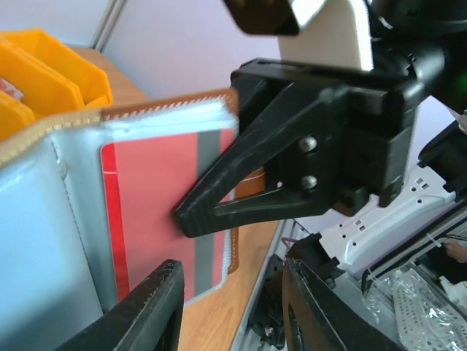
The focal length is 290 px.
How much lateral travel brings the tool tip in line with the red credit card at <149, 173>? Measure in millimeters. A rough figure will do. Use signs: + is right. -31
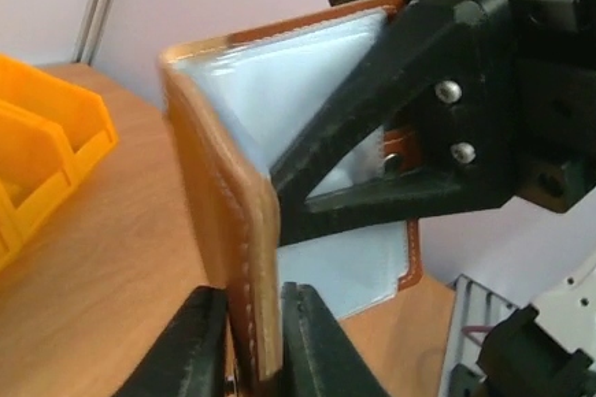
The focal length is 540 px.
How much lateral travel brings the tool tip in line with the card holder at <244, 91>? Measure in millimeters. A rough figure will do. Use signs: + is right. -3
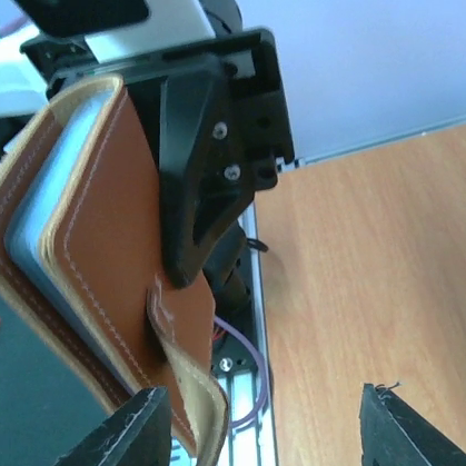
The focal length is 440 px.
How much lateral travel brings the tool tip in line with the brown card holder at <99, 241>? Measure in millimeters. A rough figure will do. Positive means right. -36
